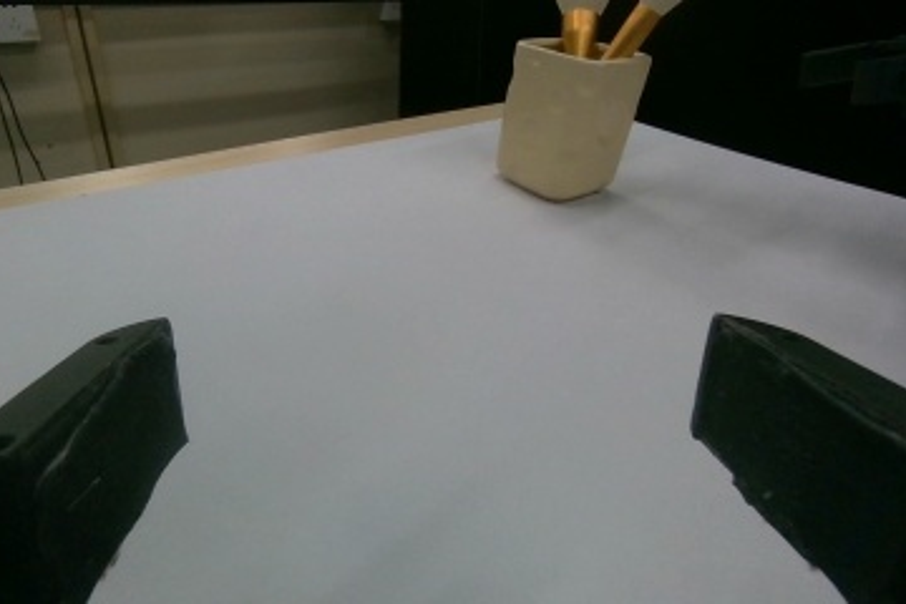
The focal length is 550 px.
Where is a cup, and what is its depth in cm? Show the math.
Pixel: (572, 96)
Opposite edges: (553, 200), (583, 57)
Apparent span = √((583 - 553)² + (200 - 57)²) = 146 px
True span ≈ 10.5 cm
Depth = focal length · true span / apparent span = 550 · 10.5 / 146 = 39.6 cm
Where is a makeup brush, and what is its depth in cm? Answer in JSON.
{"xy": [615, 54], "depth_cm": 41.3}
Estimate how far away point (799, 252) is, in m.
0.395
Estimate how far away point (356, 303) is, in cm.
30.5
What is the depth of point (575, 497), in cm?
20.9
